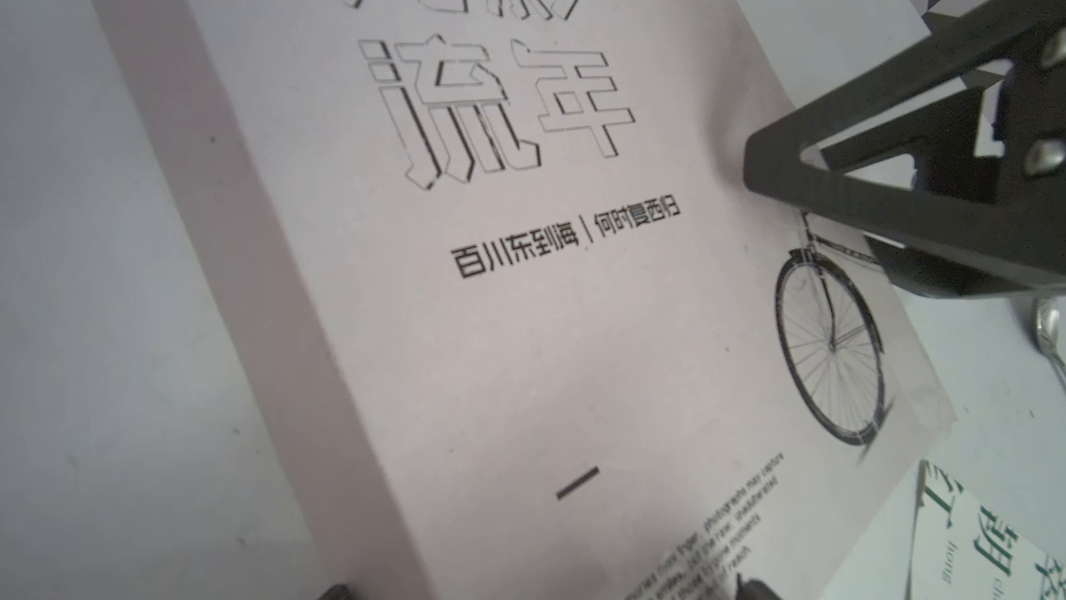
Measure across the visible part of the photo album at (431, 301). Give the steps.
Physical size ≈ 15.4 cm
Edges: (248, 379), (741, 170)
Apparent size = √((741 − 248)² + (379 − 170)²) = 535 px
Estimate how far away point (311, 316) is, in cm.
8.1
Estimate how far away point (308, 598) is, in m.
0.104
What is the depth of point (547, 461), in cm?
9.2
